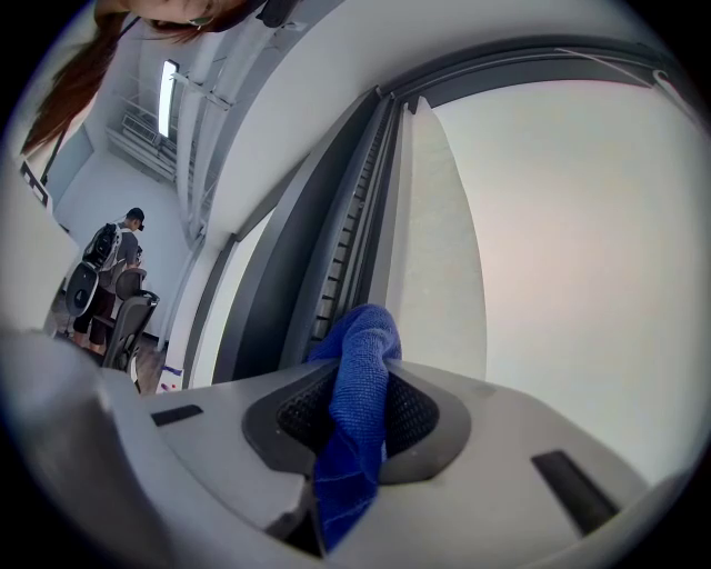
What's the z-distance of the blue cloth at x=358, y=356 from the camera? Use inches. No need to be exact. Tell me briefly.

Close to 4 inches.

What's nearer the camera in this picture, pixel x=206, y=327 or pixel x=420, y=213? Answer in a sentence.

Pixel x=420, y=213 is in front.

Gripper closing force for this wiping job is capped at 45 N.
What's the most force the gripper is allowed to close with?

The gripper's closing force is capped at 45 N.

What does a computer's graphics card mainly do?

It processes and produces the images that are shown on the screen.

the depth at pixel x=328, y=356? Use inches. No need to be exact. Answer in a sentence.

Its depth is about 4 inches.

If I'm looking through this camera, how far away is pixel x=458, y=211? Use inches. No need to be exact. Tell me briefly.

Roughly 6 inches.

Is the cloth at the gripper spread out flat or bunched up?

Bunched up

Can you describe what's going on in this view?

A gripper with dark textured pads holds a piece of blue fabric next to a dark frame with a slotted track and bright white panels. In the background, a person wearing a backpack stands by an office chair in a white room with exposed ceiling pipes. Part of another person's face and reddish-brown hair shows at the top left.

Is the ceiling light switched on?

Yes, the ceiling light is glowing bright white.

